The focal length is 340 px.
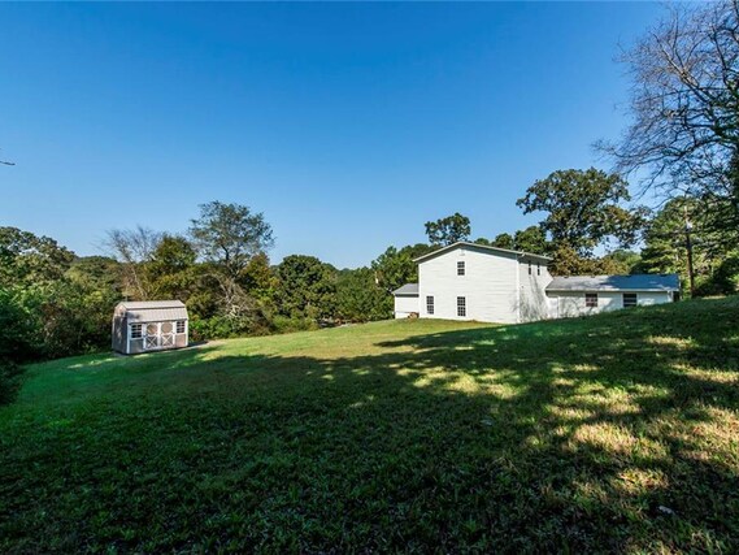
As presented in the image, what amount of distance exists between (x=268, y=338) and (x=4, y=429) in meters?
15.4

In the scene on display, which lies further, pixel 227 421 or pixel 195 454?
pixel 227 421

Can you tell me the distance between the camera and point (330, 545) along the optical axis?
6.19ft

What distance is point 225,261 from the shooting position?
2803 centimetres

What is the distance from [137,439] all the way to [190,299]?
77.7 feet

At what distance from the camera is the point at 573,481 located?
221cm

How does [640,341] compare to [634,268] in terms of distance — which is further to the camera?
[634,268]

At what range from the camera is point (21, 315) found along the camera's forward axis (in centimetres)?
1573

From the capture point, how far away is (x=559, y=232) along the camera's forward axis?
1328 inches

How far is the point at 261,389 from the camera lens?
5733 millimetres

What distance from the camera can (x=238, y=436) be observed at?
363 cm

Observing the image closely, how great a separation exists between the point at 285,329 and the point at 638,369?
24.4 meters

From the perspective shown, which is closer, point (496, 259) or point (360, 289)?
point (496, 259)

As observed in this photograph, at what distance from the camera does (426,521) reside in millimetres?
2020

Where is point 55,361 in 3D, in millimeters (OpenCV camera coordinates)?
(-14815, 3976, 15879)

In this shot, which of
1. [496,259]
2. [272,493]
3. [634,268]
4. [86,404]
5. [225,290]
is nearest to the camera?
[272,493]

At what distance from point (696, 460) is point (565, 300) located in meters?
22.8

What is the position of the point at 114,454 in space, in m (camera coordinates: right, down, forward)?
(-2.51, 1.74, 3.32)

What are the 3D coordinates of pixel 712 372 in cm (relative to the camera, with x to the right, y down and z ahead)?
(419, 116, 407)

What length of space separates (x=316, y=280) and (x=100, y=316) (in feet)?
48.7

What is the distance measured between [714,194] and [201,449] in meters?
9.34

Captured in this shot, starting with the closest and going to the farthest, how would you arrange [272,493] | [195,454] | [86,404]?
[272,493], [195,454], [86,404]

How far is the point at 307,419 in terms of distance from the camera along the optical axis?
4008 mm
